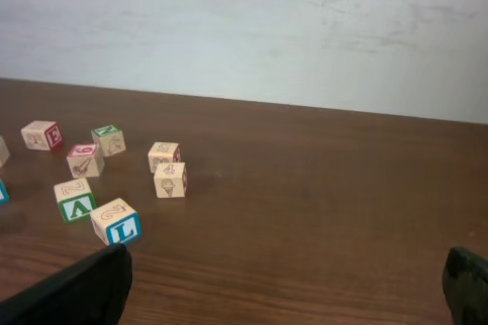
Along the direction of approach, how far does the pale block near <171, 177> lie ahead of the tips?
241 millimeters
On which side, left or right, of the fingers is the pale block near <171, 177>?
left
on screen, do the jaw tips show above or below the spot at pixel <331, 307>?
above
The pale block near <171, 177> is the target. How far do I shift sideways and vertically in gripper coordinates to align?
left 129 millimeters, then down 115 millimeters
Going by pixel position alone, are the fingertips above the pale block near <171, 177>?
no
